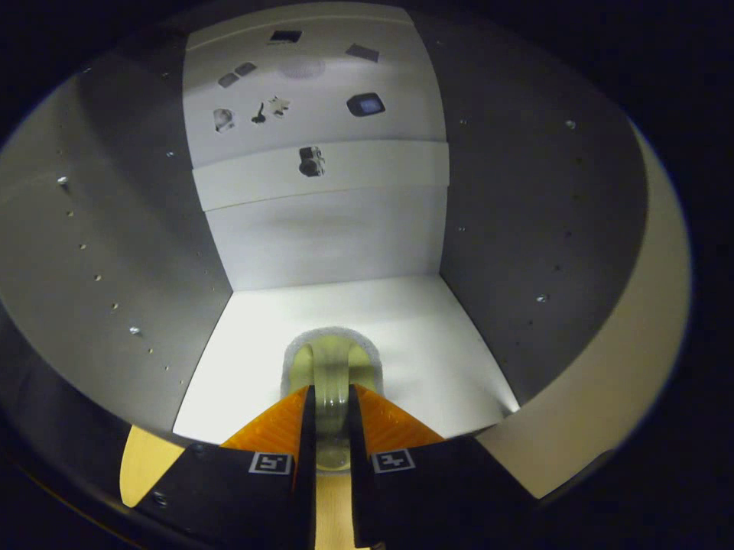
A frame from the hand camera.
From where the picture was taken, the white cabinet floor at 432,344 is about 263 millimetres away.
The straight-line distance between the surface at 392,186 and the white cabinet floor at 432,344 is 233 millimetres.
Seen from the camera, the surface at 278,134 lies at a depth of 258 millimetres.
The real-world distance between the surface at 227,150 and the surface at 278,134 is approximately 73 millimetres.
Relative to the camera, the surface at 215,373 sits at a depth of 219 millimetres.
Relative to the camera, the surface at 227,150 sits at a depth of 254 millimetres.
